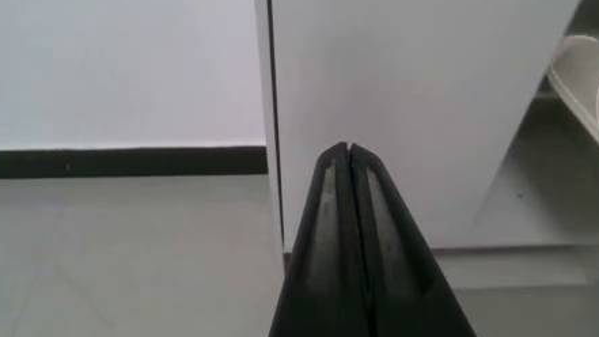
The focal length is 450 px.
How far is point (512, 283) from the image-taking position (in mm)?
661

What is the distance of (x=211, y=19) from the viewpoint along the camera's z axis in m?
0.588

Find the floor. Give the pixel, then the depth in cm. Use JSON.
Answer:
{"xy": [83, 281], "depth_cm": 67.1}

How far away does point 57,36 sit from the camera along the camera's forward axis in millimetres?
601

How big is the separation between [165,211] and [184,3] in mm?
337

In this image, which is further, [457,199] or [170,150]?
[170,150]

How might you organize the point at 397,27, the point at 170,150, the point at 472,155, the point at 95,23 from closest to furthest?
the point at 397,27, the point at 472,155, the point at 95,23, the point at 170,150

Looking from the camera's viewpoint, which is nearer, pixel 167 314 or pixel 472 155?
pixel 472 155

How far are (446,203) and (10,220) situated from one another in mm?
690

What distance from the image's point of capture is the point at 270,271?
26.71 inches

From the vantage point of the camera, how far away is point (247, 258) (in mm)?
690

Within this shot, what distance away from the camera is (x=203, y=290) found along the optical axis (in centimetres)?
66.1

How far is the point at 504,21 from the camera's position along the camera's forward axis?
1.060ft

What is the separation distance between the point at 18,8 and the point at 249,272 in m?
0.475

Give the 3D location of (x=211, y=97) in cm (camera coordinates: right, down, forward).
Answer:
(-13.4, -10.8, 67.4)

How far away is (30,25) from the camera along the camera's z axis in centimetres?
59.0

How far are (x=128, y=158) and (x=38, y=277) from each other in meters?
0.227

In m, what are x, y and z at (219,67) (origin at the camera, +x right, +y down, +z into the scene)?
(-0.115, -0.145, 0.637)
